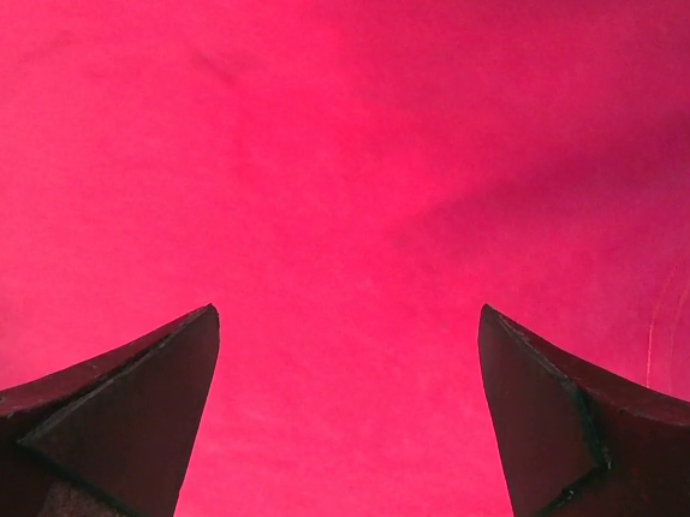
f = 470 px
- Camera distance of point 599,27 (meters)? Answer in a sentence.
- Point 599,27 sits 0.182 meters from the camera.
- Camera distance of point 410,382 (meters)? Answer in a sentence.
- Point 410,382 sits 0.250 meters from the camera.
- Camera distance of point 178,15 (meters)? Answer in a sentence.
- Point 178,15 sits 0.217 meters from the camera.
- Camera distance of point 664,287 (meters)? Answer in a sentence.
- Point 664,287 sits 0.207 meters from the camera.
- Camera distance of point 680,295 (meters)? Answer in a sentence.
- Point 680,295 sits 0.206 meters from the camera.
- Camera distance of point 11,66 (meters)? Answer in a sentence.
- Point 11,66 sits 0.245 meters from the camera.
